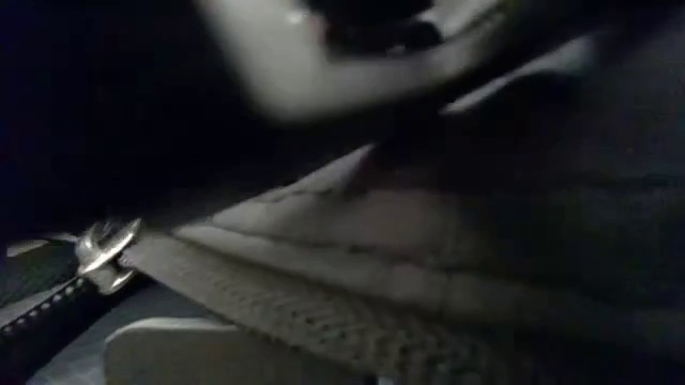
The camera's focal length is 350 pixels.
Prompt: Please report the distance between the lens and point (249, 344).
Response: 34 mm

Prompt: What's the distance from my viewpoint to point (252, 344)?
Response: 34 mm

